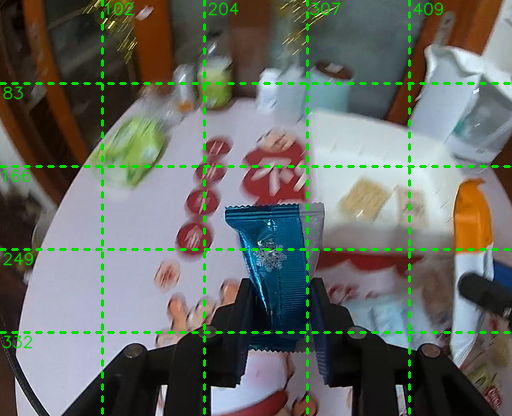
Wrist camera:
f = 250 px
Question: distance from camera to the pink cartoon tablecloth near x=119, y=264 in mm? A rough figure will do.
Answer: 324 mm.

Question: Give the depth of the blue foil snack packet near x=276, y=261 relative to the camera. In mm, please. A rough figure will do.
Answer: 110 mm.

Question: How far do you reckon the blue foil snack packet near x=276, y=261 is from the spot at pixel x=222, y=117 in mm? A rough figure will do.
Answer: 500 mm.

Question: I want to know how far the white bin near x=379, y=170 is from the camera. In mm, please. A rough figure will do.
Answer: 459 mm.

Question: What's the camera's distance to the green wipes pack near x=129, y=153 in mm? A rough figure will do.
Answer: 406 mm.

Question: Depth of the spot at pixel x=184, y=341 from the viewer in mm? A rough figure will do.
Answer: 73 mm.

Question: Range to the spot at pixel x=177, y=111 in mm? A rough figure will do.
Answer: 538 mm.

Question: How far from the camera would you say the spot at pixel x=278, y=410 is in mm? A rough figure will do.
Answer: 219 mm.

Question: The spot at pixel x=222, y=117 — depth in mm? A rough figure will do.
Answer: 543 mm.

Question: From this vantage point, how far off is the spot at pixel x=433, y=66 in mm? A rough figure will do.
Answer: 391 mm.

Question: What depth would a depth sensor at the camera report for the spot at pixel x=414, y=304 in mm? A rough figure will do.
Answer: 269 mm.

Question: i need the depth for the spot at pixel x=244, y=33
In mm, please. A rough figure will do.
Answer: 475 mm.

